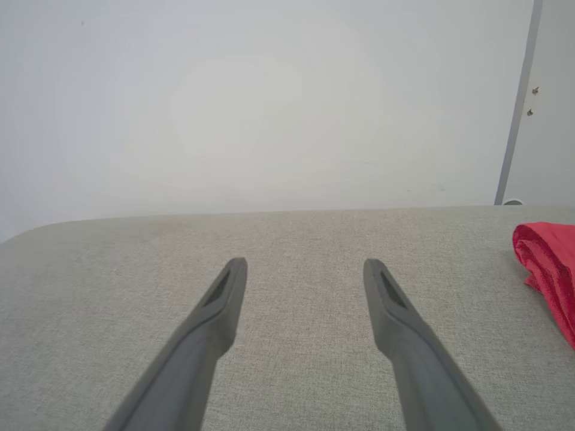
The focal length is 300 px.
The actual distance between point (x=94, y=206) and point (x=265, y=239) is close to sixty-three centimetres.
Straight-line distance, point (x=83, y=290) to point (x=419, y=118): fifty-eight centimetres.
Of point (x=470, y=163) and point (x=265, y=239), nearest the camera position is point (x=265, y=239).
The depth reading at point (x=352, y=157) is fifty-nine centimetres.
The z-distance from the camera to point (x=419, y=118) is fifty-three centimetres.
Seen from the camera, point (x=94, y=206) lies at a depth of eighty centimetres.
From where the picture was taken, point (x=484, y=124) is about fifty-one centimetres away.
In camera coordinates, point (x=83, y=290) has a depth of thirty-five centimetres.
